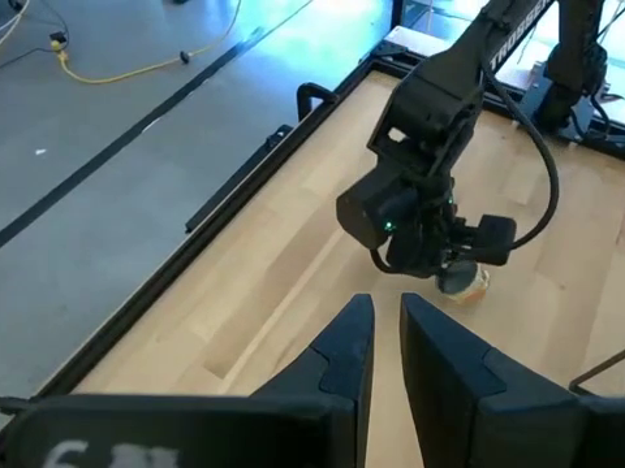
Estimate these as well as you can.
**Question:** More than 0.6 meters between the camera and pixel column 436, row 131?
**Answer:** No

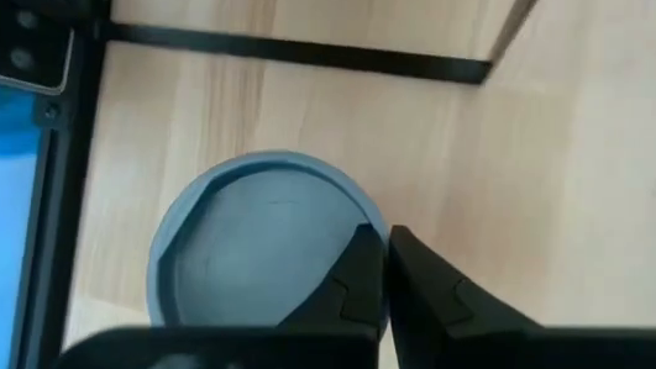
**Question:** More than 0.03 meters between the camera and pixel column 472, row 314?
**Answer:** Yes

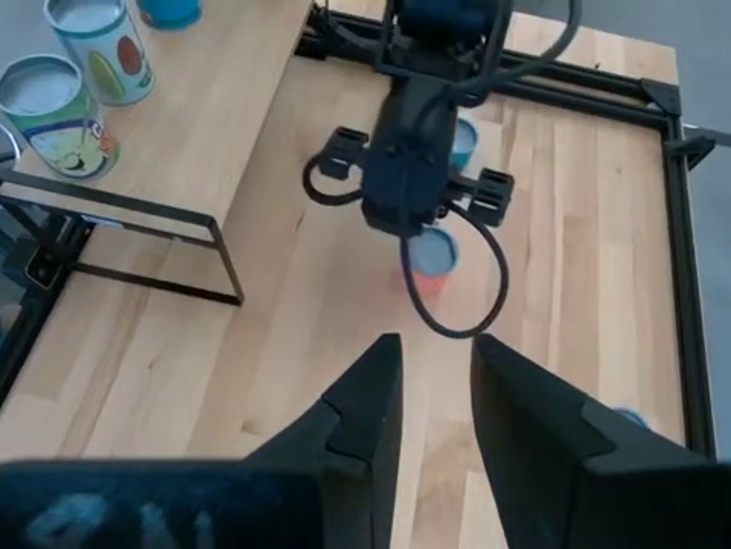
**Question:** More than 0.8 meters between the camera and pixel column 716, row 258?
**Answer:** Yes

